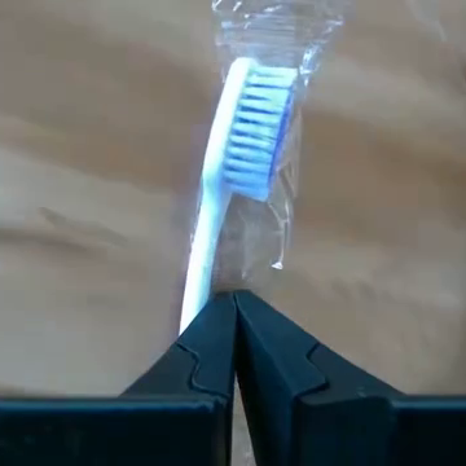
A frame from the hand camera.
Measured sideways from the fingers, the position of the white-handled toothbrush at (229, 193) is 3 millimetres to the left.
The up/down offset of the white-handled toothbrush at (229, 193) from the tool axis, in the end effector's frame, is 29 millimetres up.
